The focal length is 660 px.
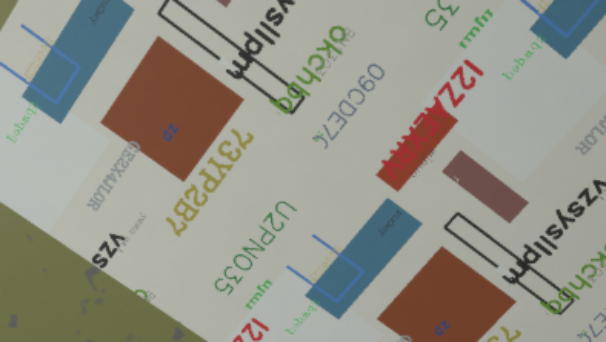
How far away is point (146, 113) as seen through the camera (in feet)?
0.669

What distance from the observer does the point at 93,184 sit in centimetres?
21.2

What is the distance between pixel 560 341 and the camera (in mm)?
215

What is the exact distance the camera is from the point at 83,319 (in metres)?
0.249

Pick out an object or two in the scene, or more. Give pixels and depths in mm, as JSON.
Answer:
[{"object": "book", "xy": [382, 156], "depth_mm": 201}]

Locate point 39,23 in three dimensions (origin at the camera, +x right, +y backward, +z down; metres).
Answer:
(-0.078, -0.198, -0.043)

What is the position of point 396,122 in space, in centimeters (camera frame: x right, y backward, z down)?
(2.8, -19.8, -1.5)

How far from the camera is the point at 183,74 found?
199 mm

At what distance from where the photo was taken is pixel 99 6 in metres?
0.195

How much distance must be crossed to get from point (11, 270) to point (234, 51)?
0.400 ft

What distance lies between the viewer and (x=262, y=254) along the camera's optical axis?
0.215 meters

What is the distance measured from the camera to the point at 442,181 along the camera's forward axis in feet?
0.663
